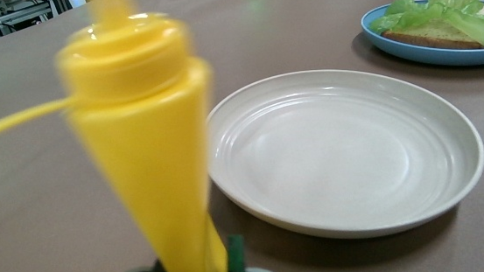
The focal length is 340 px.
**Question:** What is the forward (approach-axis) distance from the jaw tips to the lettuce located at (x=451, y=3)?
(a) 36cm
(b) 26cm
**Answer:** b

**Question:** depth from camera for the yellow squeeze bottle
(a) 8cm
(b) 16cm
**Answer:** a

**Question:** Compute the x-y correction (gripper frame, no approach) needed to point the gripper at the lettuce located at (x=451, y=3).
(a) left by 28cm and down by 18cm
(b) right by 28cm and up by 18cm
(c) right by 28cm and down by 18cm
(d) left by 28cm and up by 18cm
**Answer:** b

**Question:** lateral delta fingertips to the yellow squeeze bottle
No need to be exact.
**Answer:** Left by 1cm.

